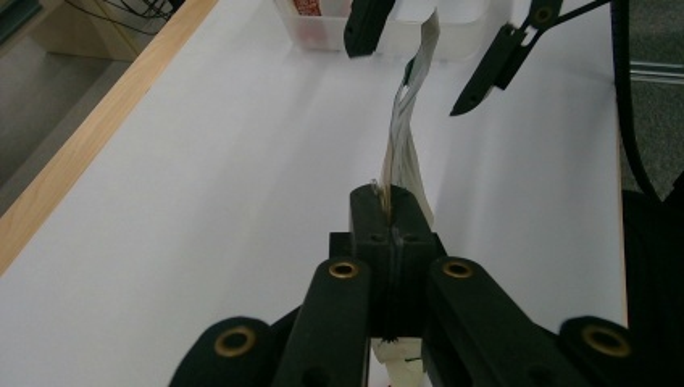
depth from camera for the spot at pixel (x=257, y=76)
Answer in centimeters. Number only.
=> 40.6
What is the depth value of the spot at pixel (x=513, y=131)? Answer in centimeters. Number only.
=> 31.0
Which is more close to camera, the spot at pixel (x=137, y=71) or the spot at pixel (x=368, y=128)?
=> spot at pixel (x=368, y=128)
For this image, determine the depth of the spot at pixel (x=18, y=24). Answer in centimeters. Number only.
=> 111.7
